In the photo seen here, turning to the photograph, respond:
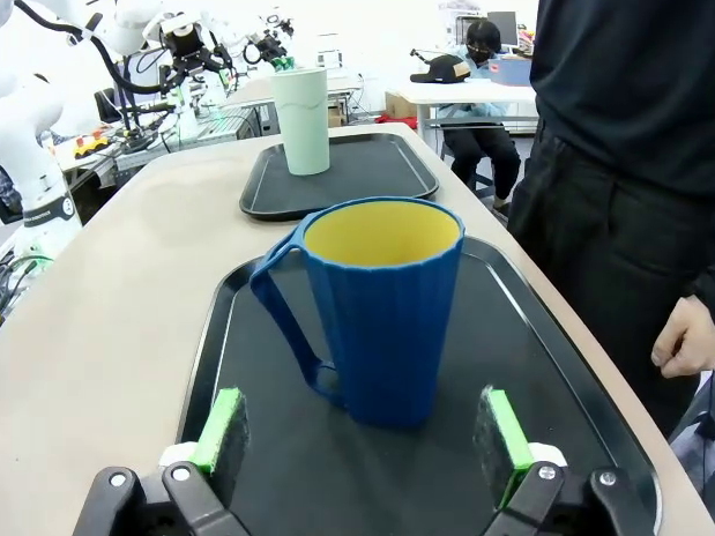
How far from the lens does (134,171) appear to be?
68.37 inches

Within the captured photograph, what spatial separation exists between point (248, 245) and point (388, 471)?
1.046 ft

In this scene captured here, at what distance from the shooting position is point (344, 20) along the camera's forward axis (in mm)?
4096

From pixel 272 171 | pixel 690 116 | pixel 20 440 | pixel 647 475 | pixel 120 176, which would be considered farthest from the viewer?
pixel 120 176

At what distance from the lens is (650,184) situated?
13.76 inches

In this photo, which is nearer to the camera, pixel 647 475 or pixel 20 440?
pixel 647 475

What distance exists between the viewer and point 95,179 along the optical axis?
6.860 feet

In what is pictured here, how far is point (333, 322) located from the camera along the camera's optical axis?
0.645ft

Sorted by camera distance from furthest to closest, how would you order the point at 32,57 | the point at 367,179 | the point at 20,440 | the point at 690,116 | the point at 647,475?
the point at 32,57, the point at 367,179, the point at 690,116, the point at 20,440, the point at 647,475

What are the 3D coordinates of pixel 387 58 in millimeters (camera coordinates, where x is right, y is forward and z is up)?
(349, 4529, 2487)

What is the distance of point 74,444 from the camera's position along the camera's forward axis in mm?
233

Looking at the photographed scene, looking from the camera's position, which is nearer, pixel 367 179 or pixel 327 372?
pixel 327 372

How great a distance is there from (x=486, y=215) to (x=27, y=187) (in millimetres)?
851

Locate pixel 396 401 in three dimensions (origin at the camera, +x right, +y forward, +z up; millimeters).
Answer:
(21, 221, -73)

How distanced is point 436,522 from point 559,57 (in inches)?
19.18

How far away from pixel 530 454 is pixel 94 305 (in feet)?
1.446

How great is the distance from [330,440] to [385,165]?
0.492 metres

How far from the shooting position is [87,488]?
0.204 metres

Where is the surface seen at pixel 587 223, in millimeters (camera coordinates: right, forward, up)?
(262, 427, 52)

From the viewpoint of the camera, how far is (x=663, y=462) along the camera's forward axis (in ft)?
0.614

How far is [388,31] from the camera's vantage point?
4352mm

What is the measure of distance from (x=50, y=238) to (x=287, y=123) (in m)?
0.569

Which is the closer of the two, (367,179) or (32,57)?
(367,179)
